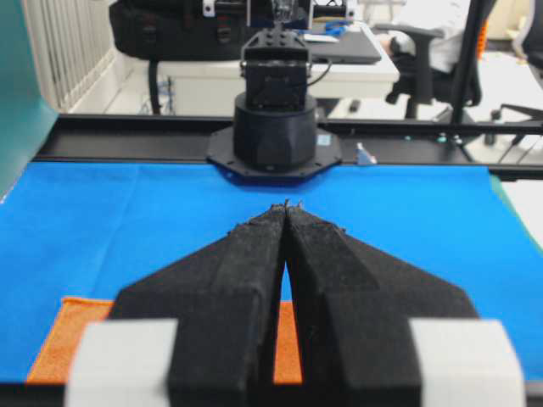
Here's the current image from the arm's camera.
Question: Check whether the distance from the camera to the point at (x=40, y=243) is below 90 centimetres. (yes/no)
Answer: yes

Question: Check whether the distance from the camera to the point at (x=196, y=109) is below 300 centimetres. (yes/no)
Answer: yes

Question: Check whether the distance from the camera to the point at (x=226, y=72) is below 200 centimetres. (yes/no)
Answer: yes

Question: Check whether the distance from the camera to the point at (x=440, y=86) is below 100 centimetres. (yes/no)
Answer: no

